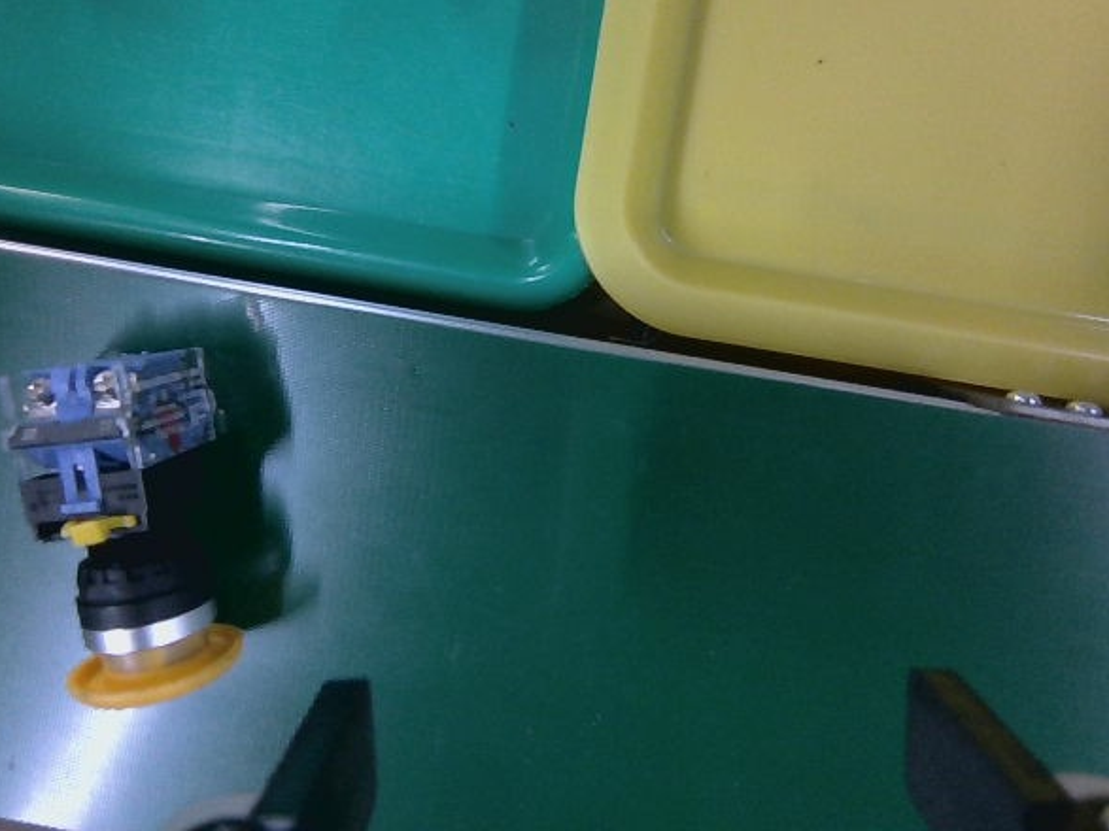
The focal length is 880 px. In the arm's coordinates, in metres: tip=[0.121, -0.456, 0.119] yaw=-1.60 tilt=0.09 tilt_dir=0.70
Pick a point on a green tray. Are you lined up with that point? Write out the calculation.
Green tray: pixel (348, 104)
Going straight down, the gripper lands at: (631, 603)
Offset right in the image ≈ -0.084 m
Offset up in the image ≈ 0.140 m
Image right, in the arm's axes = (cos(yaw), sin(yaw)) = (cos(-1.60), sin(-1.60)) = (-0.029, -1.000)
Image up, in the arm's axes = (-sin(yaw), cos(yaw)) = (1.000, -0.029)
Move = offset right × image right + offset up × image up = -0.084 × (-0.029, -1.000) + 0.140 × (1.000, -0.029) = (0.142, 0.080) m
Target = tip + move = (0.121, -0.456) + (0.142, 0.080) = (0.263, -0.376) m
Length of the move = √(0.142² + 0.080²) = 0.163 m
Lined up (within 0.02 m)? 0.163 ≥ 0.02, so no
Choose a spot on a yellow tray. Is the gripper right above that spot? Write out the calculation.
Yellow tray: pixel (877, 142)
Going straight down, the gripper lands at: (631, 603)
Offset right in the image ≈ 0.076 m
Offset up in the image ≈ 0.122 m
Image right, in the arm's axes = (cos(yaw), sin(yaw)) = (cos(-1.60), sin(-1.60)) = (-0.029, -1.000)
Image up, in the arm's axes = (-sin(yaw), cos(yaw)) = (1.000, -0.029)
Move = offset right × image right + offset up × image up = 0.076 × (-0.029, -1.000) + 0.122 × (1.000, -0.029) = (0.120, -0.080) m
Target = tip + move = (0.121, -0.456) + (0.120, -0.080) = (0.241, -0.536) m
Length of the move = √(0.120² + (-0.080)²) = 0.144 m
Lined up (within 0.02 m)? 0.144 ≥ 0.02, so no
